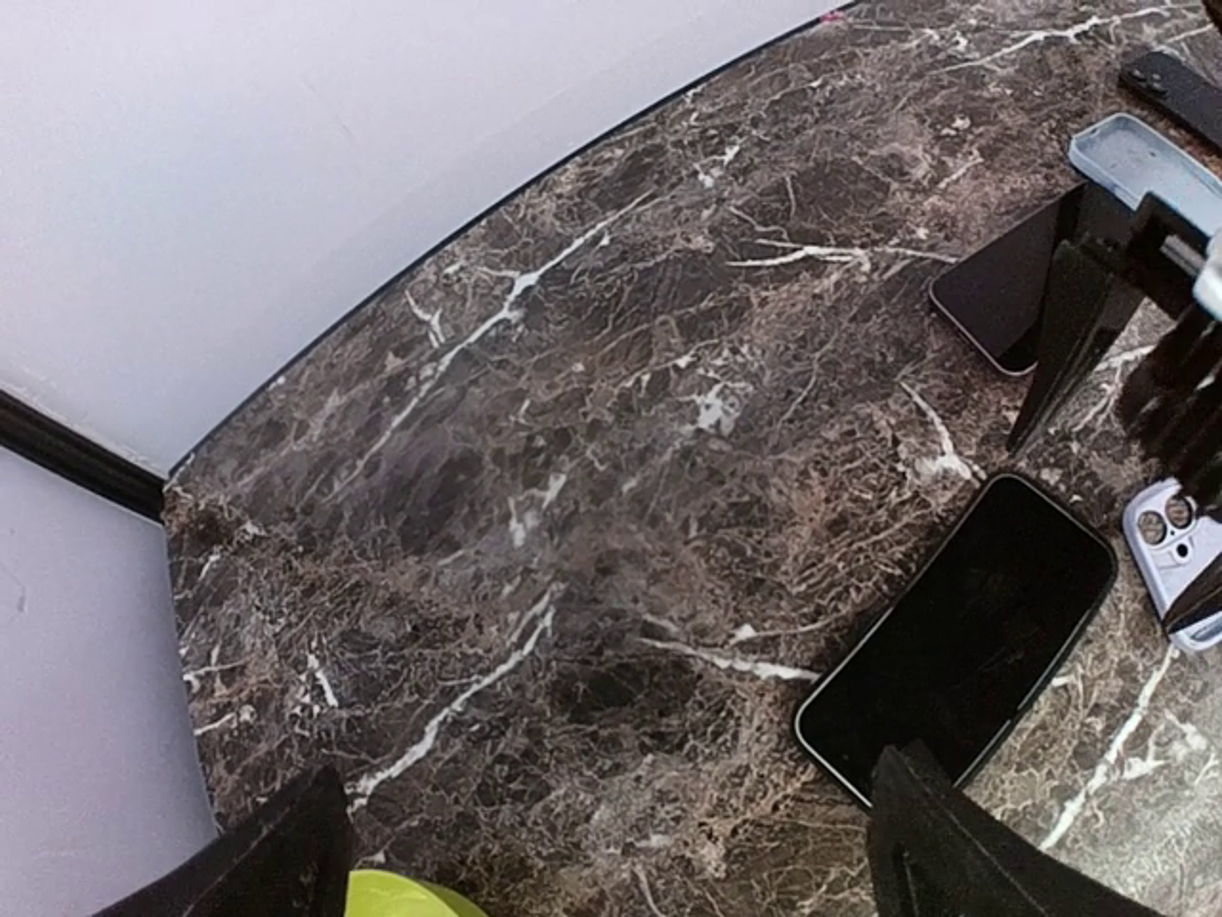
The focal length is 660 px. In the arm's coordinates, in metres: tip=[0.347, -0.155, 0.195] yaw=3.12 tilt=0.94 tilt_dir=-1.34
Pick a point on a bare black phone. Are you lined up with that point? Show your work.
Bare black phone: pixel (957, 660)
Where the gripper would land, going straight down: (755, 781)
Gap right in the picture ≈ 0.088 m
Gap up in the picture ≈ 0.038 m
Picture right, in the arm's axes = (cos(yaw), sin(yaw)) = (cos(3.12), sin(3.12)) = (-1.000, 0.022)
Picture up, in the arm's axes = (-sin(yaw), cos(yaw)) = (-0.022, -1.000)
Move = gap right × picture right + gap up × picture up = 0.088 × (-1.000, 0.022) + 0.038 × (-0.022, -1.000) = (-0.089, -0.036) m
Goal = tip + move = (0.347, -0.155) + (-0.089, -0.036) = (0.258, -0.191) m
Length of the move = √((-0.089)² + (-0.036)²) = 0.096 m
Lined up (within 0.02 m)? 0.096 ≥ 0.02, so no
